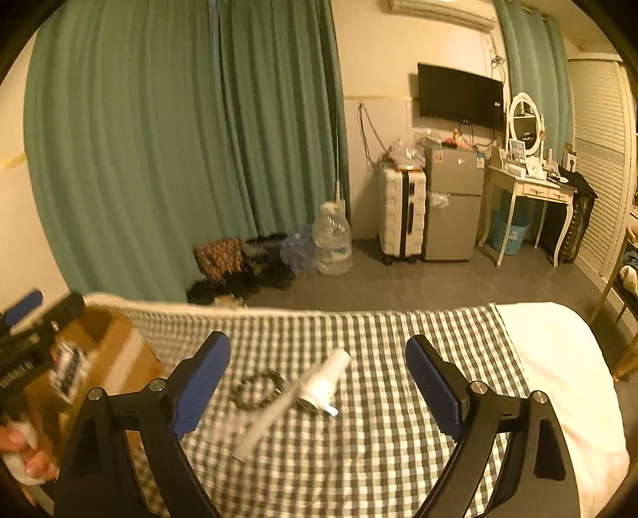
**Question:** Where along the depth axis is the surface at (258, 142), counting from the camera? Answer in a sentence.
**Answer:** The surface at (258, 142) sits 5.7 feet from the camera.

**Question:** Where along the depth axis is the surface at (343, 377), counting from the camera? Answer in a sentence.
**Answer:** The surface at (343, 377) sits 1.1 feet from the camera.

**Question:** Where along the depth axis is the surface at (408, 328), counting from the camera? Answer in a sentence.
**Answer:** The surface at (408, 328) sits 1.3 feet from the camera.

